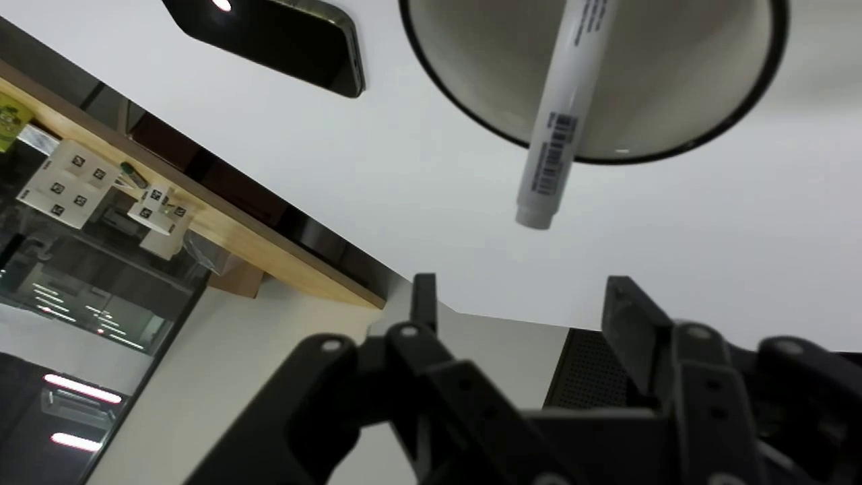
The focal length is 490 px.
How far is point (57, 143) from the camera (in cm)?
117.2
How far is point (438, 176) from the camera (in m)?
0.419
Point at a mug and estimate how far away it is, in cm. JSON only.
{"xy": [695, 49], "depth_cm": 12.9}
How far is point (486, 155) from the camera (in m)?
0.358
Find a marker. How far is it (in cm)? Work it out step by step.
Pixel: (576, 34)
Edges: (540, 103), (585, 116)
Size in the image = sqrt((585 - 540)**2 + (116 - 103)**2) = 47 px
Physical size ~ 1.5 cm
Distance from the camera = focal length * physical size / size in the image = 490 * 1.5 / 47 = 15.6 cm
